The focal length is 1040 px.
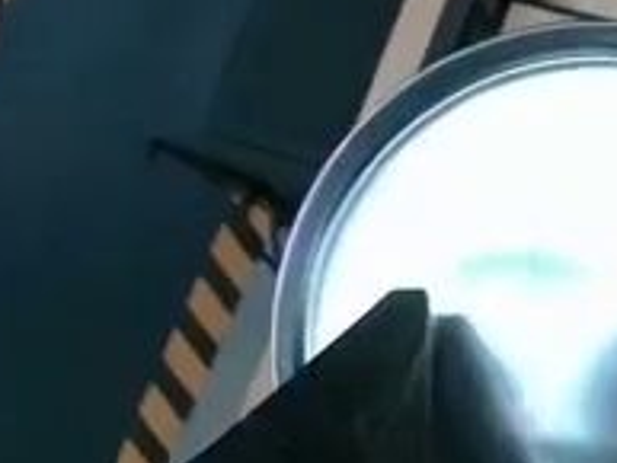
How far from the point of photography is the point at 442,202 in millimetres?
120

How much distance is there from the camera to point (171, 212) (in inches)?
46.52

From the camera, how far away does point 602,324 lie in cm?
11.1

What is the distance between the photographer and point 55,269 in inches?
47.77

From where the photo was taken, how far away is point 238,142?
2.160ft

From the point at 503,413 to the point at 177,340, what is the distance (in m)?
1.054

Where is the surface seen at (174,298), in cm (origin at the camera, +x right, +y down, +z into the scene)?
(-14.1, 7.1, 116.0)

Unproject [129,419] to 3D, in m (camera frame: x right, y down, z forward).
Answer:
(-0.184, 0.197, 1.146)

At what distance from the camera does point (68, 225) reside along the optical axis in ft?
4.004

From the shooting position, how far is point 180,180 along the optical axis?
1188mm

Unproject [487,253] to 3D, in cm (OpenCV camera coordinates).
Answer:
(2.0, 0.2, 11.6)

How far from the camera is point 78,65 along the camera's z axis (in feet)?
4.154

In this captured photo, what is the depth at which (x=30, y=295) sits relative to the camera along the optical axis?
1217mm
